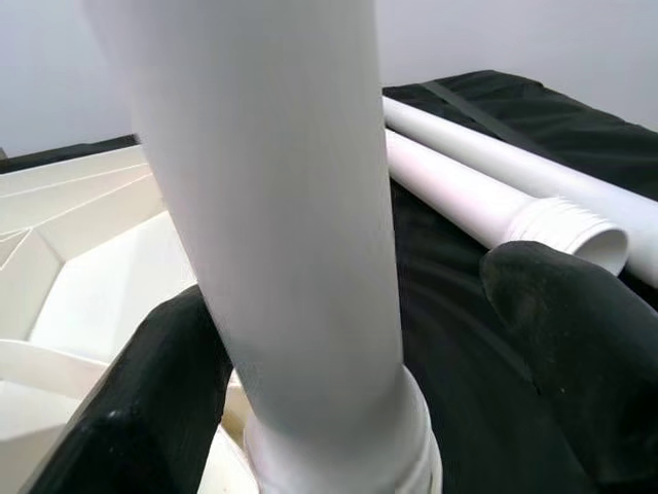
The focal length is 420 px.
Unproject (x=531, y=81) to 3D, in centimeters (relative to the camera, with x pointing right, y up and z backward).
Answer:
(26.1, 20.7, -53.9)

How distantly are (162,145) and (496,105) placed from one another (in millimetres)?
520

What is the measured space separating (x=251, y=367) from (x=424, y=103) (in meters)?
0.502

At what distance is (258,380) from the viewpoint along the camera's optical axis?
0.253ft

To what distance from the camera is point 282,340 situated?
0.224 feet

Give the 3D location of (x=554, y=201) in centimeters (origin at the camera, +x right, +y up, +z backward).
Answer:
(11.4, 2.0, -21.0)

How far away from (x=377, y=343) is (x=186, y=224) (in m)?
0.038

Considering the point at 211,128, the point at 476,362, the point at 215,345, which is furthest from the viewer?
the point at 476,362

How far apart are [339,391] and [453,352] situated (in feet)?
0.527

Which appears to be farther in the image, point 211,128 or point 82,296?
point 82,296

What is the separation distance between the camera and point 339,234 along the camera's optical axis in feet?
0.202

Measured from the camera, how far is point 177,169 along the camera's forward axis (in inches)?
2.21

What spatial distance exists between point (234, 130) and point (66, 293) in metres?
0.286

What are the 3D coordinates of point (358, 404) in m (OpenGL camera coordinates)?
(0.005, -0.030, -0.076)

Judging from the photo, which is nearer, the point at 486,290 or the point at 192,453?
the point at 192,453

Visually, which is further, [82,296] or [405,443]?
[82,296]

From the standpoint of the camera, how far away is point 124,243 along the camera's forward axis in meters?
0.323

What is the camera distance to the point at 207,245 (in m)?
0.063

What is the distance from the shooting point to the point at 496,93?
52.5 cm

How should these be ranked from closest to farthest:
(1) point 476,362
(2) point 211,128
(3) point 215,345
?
(2) point 211,128
(3) point 215,345
(1) point 476,362

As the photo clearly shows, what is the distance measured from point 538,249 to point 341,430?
54mm

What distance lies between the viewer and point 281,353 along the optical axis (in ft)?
0.229

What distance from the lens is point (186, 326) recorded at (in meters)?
0.070
